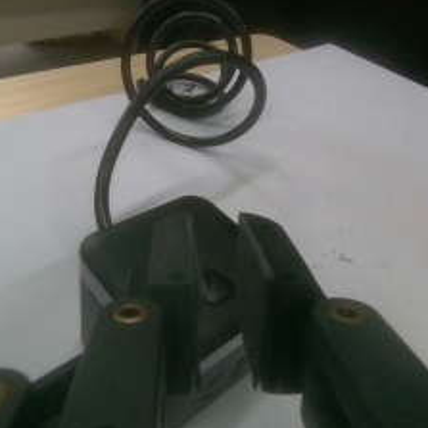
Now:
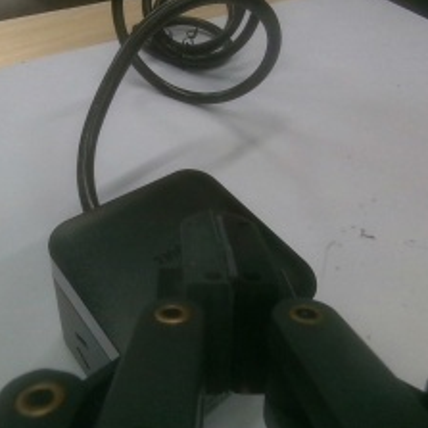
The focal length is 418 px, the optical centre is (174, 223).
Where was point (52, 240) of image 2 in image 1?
[81, 248]
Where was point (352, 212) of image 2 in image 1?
[332, 239]
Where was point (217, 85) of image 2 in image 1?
[212, 130]
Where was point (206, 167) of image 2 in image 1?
[205, 195]
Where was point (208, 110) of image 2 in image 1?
[204, 152]
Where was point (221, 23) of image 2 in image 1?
[215, 79]
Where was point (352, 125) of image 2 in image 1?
[331, 166]
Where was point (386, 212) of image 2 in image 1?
[363, 239]
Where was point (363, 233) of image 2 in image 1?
[342, 257]
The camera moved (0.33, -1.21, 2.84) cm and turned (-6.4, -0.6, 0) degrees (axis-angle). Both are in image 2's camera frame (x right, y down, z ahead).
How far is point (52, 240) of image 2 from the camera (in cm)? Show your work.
Same point in image 1: (81, 248)
Lens distortion: small
With the camera's turn undone = (81, 248) rotated by (6.4, 0.6, 0) degrees = (86, 201)
Shift in y = 201 - 240 = -39 px
Pixels from centre = 201 - 223 = -22 px
Depth = (focal length * move down - pixels from centre * move ahead) / shift = (418 * (-1.21) - (-22) * 2.84) / (-39) = (-505.78 - (-62.48)) / (-39) = -443.3 / (-39) = 11.4 cm
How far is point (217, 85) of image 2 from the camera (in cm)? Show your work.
Same point in image 1: (212, 130)
Lens distortion: small
With the camera's turn undone = (212, 130) rotated by (6.4, 0.6, 0) degrees = (218, 79)
Shift in y = 79 - 85 = -6 px, too small to triangulate
Depth: about 28.6 cm
